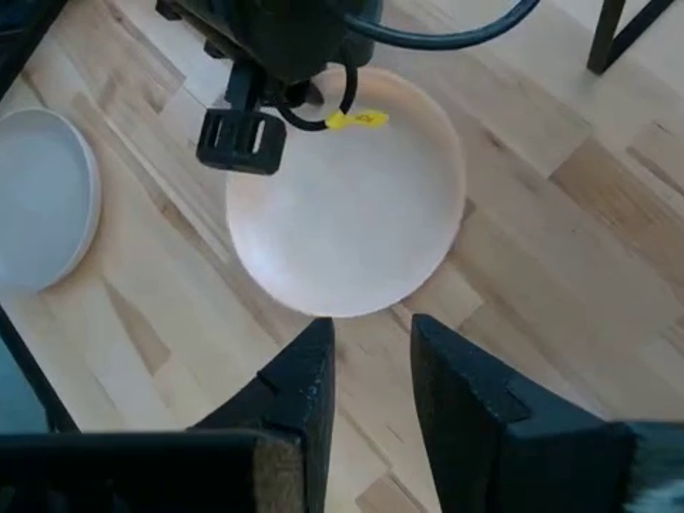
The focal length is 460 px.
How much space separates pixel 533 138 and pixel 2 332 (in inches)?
21.35

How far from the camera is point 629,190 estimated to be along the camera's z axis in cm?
30.3

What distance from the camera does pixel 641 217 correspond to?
0.300 meters

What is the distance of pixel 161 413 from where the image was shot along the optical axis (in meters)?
0.408

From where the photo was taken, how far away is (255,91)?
0.930 ft

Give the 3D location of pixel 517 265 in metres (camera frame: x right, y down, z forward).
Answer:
(0.121, 0.006, 0.322)

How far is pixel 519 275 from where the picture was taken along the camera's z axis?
1.054ft

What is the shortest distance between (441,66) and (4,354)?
1.674 ft

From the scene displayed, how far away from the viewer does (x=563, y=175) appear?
31.5 centimetres

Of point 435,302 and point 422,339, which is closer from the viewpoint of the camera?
point 422,339

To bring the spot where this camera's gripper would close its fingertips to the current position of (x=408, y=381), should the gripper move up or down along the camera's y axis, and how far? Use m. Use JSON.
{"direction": "down", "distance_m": 0.073}

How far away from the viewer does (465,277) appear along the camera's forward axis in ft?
1.091

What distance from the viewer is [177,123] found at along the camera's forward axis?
418 mm

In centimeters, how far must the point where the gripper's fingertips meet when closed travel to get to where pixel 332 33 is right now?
13.9

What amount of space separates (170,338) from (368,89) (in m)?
0.273

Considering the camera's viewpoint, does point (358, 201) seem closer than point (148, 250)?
Yes

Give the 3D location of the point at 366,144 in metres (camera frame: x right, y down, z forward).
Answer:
(0.019, -0.087, 0.360)

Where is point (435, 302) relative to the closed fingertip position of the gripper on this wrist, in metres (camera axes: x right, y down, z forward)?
(0.060, 0.015, 0.229)

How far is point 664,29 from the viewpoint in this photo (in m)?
0.300

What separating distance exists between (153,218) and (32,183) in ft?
0.543

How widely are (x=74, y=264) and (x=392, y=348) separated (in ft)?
1.053

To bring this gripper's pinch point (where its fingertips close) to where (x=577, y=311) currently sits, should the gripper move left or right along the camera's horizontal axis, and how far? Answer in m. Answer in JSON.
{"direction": "right", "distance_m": 0.149}

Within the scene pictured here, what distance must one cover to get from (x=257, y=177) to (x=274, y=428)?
0.348 meters

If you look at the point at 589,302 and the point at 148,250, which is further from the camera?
the point at 148,250

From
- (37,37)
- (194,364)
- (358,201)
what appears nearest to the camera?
(358,201)

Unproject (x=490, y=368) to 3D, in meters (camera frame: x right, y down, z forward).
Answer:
(0.025, 0.019, 0.078)

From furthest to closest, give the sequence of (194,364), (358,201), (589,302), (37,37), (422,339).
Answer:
(37,37)
(194,364)
(358,201)
(589,302)
(422,339)
